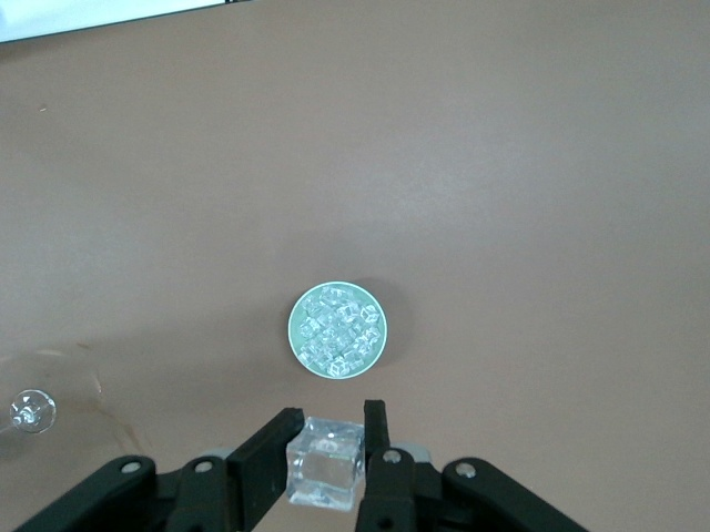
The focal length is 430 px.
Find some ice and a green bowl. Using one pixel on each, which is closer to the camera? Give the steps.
Ice: at (326, 462), depth ~ 13.2 cm
Green bowl: at (348, 360), depth ~ 59.8 cm
Depths: 13.2 < 59.8
Closer to the camera: ice
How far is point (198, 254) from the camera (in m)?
0.63
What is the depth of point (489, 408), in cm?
63.6
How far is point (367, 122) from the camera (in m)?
0.61
